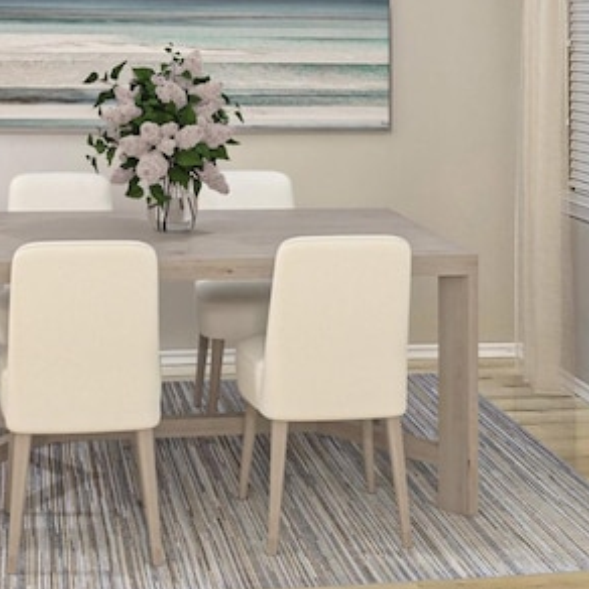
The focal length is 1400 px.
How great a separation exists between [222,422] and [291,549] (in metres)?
0.62

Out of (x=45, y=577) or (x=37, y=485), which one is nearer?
(x=45, y=577)

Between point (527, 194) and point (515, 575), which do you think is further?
point (527, 194)

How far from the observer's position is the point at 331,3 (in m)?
6.24

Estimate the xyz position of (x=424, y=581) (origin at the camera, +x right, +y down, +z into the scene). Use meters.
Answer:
(0.35, 0.78, 3.84)

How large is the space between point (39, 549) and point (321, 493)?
1009mm

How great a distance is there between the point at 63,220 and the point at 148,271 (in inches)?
47.8

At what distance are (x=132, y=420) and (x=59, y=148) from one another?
2.49 meters

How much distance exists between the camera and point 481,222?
6506 millimetres

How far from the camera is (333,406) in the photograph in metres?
4.03

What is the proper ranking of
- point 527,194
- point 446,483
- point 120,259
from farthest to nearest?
point 527,194 > point 446,483 > point 120,259

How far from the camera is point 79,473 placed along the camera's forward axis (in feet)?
15.5

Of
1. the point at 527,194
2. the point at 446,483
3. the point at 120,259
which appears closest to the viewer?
the point at 120,259

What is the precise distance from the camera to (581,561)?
399 cm

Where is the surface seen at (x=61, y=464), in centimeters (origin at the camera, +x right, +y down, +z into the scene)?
(-80, 59, 480)

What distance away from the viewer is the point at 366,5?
20.5 feet

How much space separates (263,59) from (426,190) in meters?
0.97

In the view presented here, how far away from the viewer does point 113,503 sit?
14.5ft

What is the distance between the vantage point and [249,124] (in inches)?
245

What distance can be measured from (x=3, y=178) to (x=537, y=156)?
2305 millimetres

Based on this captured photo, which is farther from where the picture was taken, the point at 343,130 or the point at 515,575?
the point at 343,130

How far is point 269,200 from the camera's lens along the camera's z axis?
18.2 ft

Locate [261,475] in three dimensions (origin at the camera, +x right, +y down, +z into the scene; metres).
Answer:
(-0.11, 0.62, 4.81)
